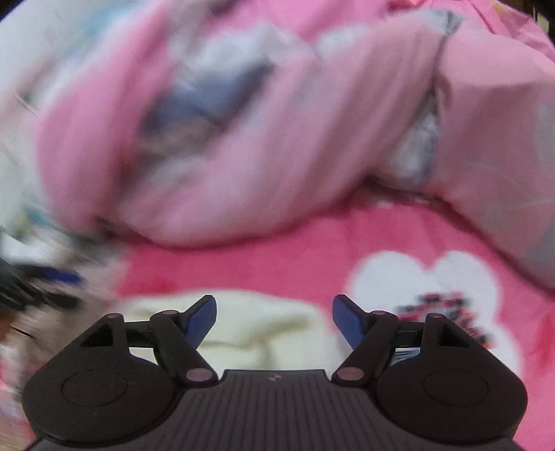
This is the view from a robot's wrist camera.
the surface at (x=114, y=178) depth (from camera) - 32.2 cm
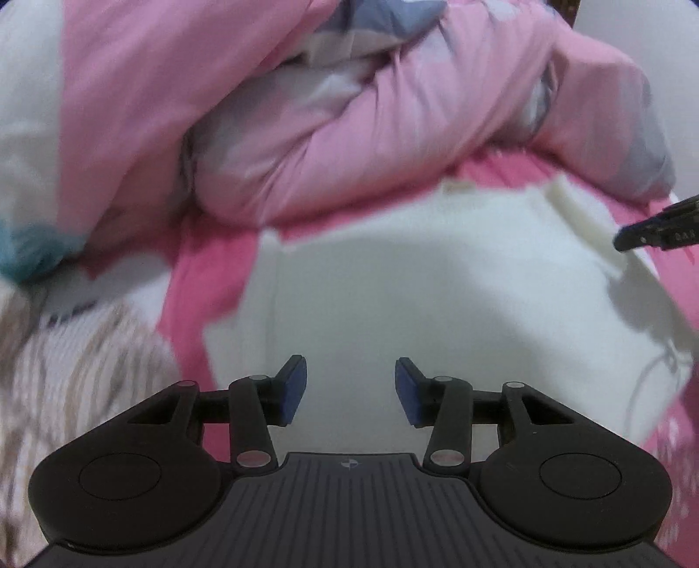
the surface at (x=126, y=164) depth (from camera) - 16.1 cm
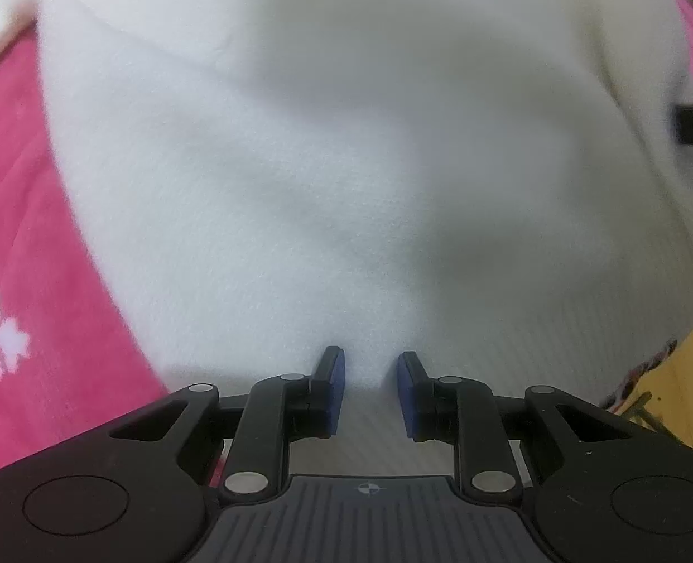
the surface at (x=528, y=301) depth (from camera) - 14.4 cm
